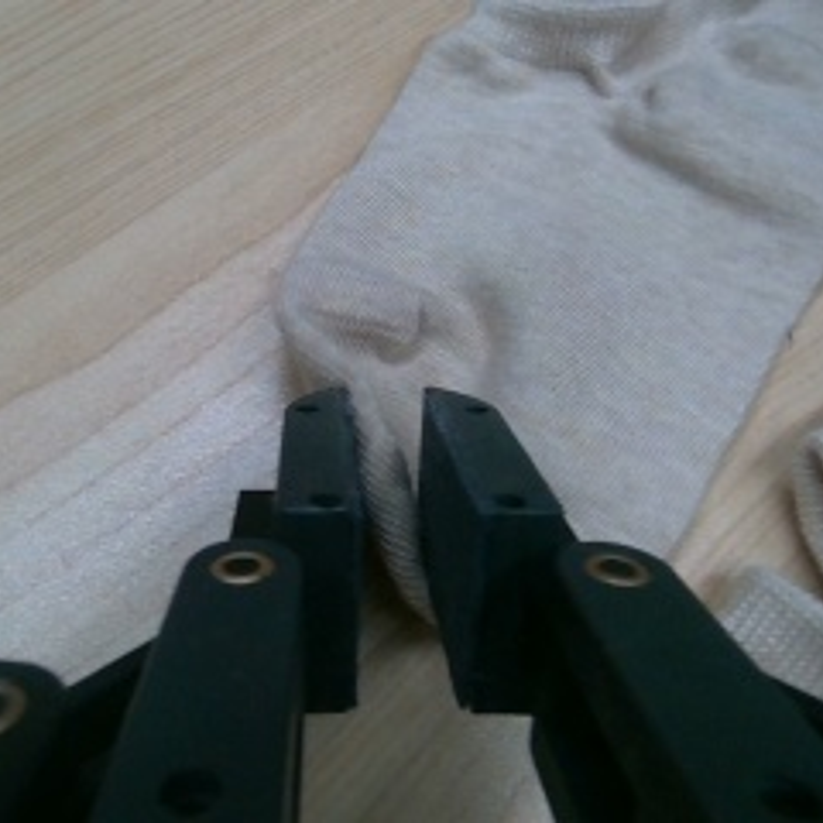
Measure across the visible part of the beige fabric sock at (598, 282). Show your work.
True span ≈ 7.9 cm
Opposite edges: (367, 154), (763, 373)
Span in pixels = √((763 - 367)² + (373 - 154)²) = 453 px
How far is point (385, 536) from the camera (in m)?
0.094
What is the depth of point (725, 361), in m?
0.113
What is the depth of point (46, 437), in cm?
12.1
